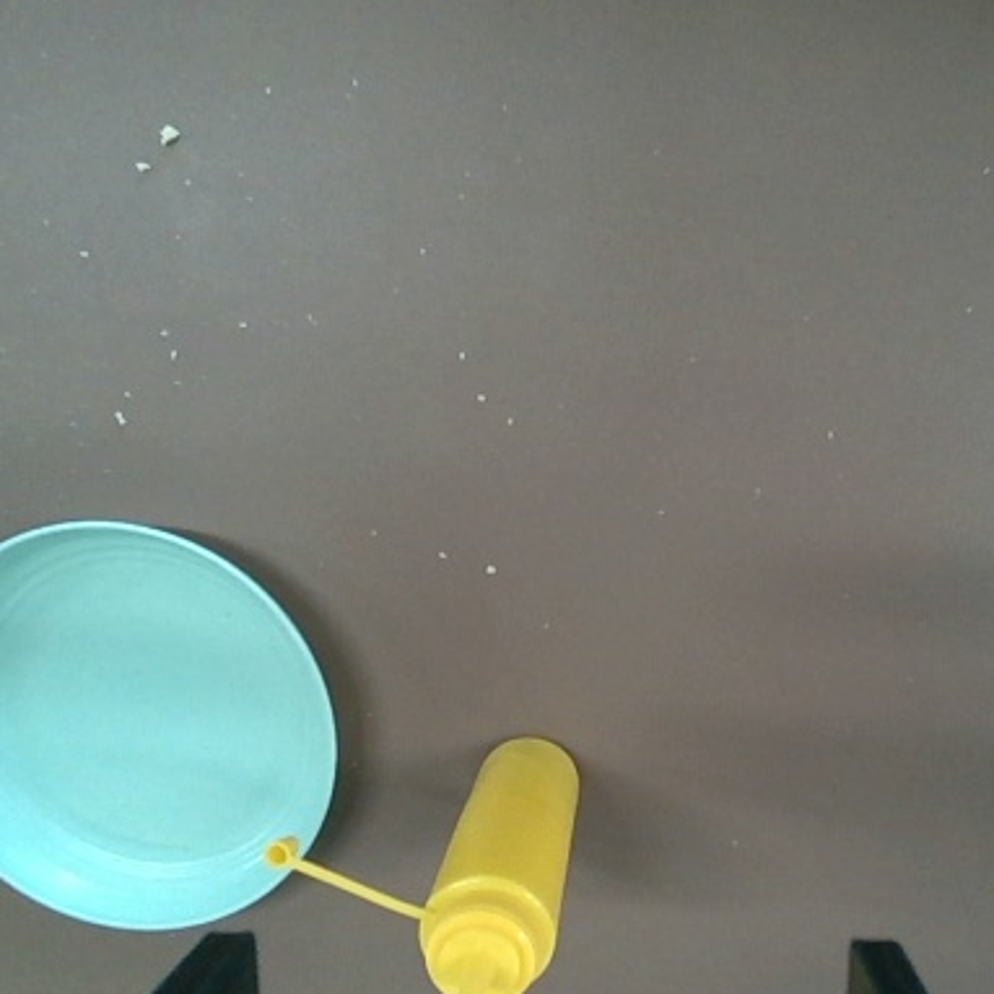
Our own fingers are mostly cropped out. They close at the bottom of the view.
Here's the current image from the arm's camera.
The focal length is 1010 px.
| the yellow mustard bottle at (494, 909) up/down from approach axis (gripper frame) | down by 3 inches |
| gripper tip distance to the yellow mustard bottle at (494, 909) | 7 inches |
